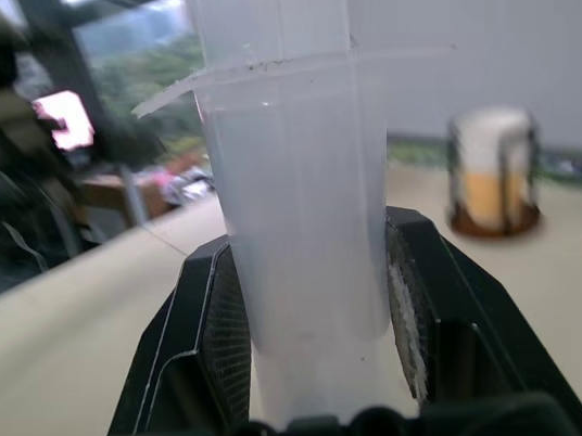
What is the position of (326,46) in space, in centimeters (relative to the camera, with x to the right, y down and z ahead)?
(0.6, -3.0, 7.6)

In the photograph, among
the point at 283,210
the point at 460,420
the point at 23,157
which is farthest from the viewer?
the point at 23,157

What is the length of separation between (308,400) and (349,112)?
0.203ft

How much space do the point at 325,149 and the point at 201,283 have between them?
0.032m

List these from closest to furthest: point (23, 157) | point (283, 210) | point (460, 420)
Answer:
point (460, 420), point (283, 210), point (23, 157)

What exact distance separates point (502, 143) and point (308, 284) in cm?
44.3

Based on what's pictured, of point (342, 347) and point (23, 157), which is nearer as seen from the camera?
point (342, 347)

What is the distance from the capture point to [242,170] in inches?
3.07

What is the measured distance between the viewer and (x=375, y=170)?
81 millimetres

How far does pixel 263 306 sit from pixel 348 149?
0.116 ft

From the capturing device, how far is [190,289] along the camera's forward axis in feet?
0.244

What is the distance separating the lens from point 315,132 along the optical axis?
75 millimetres

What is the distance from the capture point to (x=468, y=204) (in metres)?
0.509

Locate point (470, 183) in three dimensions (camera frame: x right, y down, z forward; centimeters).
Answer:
(20.5, -3.9, 49.8)

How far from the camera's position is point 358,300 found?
0.288 ft

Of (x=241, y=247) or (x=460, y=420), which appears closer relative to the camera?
(x=460, y=420)

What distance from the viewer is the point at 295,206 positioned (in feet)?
0.259

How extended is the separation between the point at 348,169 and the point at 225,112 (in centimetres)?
2.4

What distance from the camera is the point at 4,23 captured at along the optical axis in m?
0.223

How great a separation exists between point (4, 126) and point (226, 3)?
210mm

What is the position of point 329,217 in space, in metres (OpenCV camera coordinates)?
(0.007, 0.000, 0.080)

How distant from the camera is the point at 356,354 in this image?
92 millimetres
